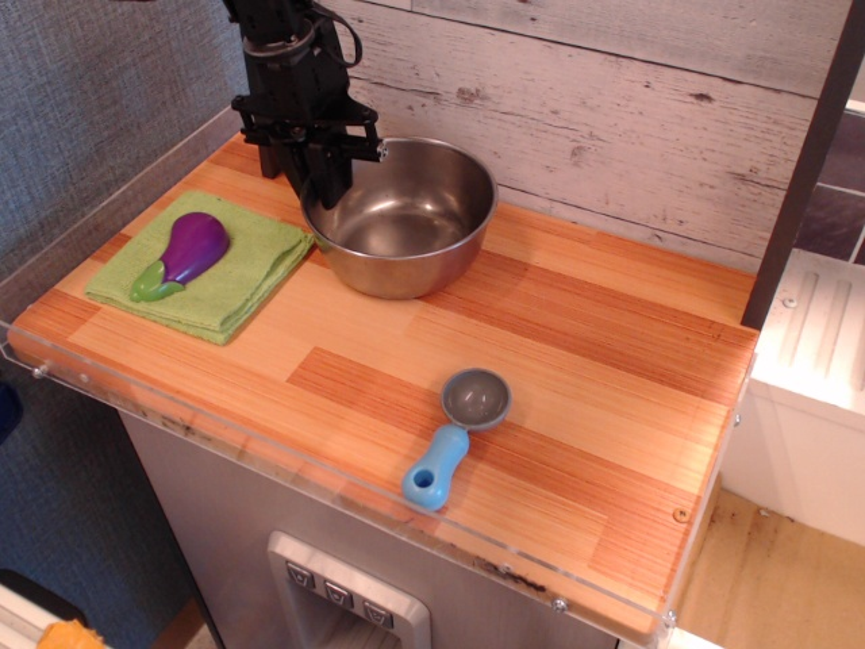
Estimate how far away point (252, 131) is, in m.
0.510
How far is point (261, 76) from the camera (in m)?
0.462
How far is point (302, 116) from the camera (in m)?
0.470
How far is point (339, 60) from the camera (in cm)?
48.2
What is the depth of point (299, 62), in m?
0.450
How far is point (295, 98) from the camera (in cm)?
46.2
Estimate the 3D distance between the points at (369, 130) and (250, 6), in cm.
9.0
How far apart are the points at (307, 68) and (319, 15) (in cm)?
3.2
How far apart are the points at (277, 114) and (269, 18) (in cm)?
6.0
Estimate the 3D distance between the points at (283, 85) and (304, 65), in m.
0.017
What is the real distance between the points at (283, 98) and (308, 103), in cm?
1.5
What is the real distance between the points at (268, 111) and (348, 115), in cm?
5.3
